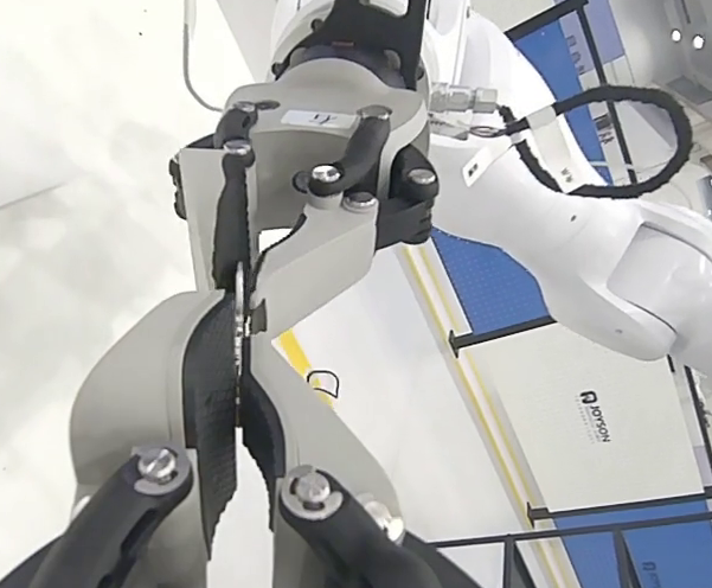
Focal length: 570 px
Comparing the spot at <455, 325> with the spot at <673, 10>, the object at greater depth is the spot at <673, 10>.
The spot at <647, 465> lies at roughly 12ft from the camera.
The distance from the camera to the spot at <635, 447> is 12ft.
